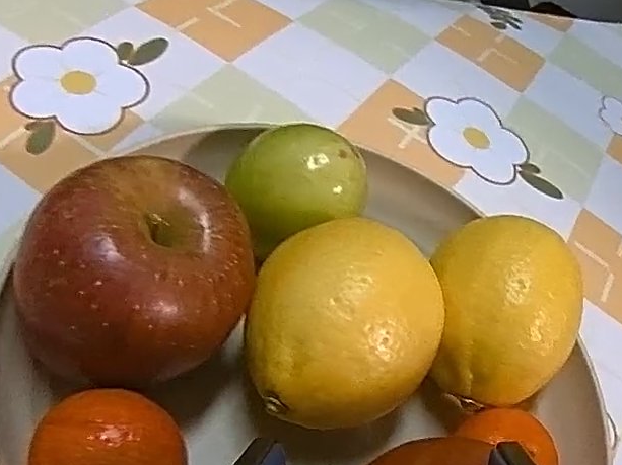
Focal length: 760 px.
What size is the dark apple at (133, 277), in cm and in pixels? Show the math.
Physical size ≈ 5.8 cm
Edge pixels: (133, 156), (133, 387)
Size in the image = 387 - 156 = 231 px
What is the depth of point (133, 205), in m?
0.179
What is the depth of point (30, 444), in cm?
16.8
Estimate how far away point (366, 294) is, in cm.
20.0
